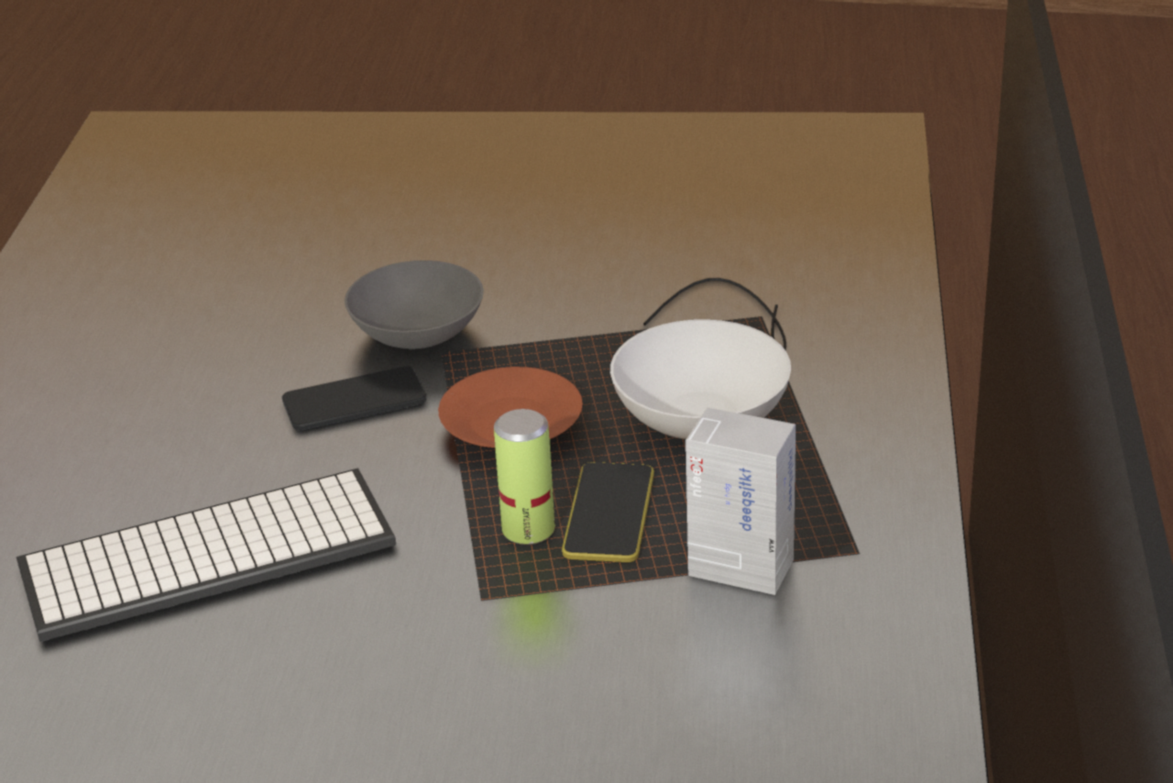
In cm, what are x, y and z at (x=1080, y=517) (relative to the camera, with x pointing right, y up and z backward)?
(47.3, -12.1, -199.9)

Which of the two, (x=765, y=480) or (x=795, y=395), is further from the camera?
(x=795, y=395)

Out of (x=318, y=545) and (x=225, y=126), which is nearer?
(x=318, y=545)

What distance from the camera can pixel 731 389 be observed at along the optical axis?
2300 mm

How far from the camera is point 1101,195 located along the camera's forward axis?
414.5 centimetres

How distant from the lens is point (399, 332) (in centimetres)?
235.0

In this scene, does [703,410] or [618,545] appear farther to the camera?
[703,410]

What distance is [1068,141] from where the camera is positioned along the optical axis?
222.3 centimetres

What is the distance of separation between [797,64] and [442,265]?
2.399 metres

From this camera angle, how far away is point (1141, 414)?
351.0 centimetres

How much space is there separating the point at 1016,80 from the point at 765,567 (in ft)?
3.066

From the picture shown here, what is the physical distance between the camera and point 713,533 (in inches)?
78.72

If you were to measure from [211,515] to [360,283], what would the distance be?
42.5 centimetres

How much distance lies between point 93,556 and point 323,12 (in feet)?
10.443

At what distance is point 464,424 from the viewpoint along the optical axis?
7.424ft

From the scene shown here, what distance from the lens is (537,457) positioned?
2035 millimetres

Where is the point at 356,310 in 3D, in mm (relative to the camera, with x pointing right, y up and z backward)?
(-268, 94, -2428)
